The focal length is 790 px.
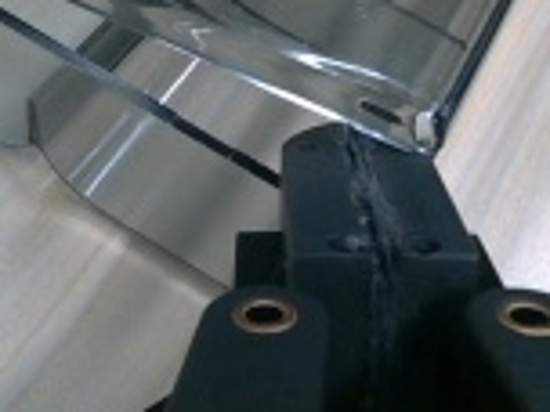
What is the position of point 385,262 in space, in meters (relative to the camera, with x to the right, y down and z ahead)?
(0.011, 0.006, 0.080)

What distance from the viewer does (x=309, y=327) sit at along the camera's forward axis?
72mm

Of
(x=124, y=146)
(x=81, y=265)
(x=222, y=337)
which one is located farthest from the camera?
(x=81, y=265)

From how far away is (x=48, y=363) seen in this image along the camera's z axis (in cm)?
14.0

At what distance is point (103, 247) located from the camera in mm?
152

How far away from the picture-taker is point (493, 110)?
187mm

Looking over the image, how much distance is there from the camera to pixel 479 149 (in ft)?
0.590

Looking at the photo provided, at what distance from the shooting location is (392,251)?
0.080m

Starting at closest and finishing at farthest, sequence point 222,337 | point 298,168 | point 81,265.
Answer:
point 222,337
point 298,168
point 81,265

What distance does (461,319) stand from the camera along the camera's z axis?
0.074m

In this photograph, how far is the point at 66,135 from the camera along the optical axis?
0.135 m

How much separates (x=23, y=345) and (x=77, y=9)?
6.1 cm

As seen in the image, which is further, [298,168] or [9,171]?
[9,171]

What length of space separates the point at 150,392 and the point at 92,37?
6.3cm

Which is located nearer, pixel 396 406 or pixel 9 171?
pixel 396 406

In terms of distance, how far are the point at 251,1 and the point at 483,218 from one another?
0.074 meters

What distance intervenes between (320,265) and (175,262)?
78 mm

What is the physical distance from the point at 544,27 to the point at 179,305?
12.3 cm

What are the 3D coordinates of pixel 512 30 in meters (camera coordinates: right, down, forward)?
(0.061, -0.046, 0.200)

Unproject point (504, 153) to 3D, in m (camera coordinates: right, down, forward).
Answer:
(0.053, -0.012, 0.181)

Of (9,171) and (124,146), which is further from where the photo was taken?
(9,171)

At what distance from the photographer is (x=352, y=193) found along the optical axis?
0.089 meters
